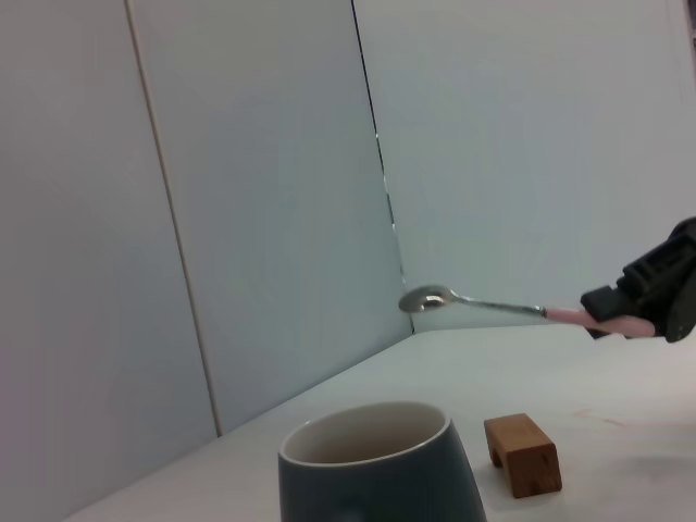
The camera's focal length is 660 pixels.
### Tell me the distance from the camera to pixel (414, 424). I need it in mm. Return JSON.
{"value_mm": 304}

### Pixel (544, 284) is how far from the camera? I need it in mm. Return JSON.
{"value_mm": 839}

### Tell me how far into the scene pixel (100, 35) sits, measured from the camera. I need it in mm. Return JSON.
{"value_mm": 591}

### What's the camera depth reading for pixel (688, 471)? I need it in mm. Return JSON.
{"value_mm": 388}

### how far away is pixel (414, 424) from pixel (301, 160)
I need it in mm. Return JSON.
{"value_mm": 539}

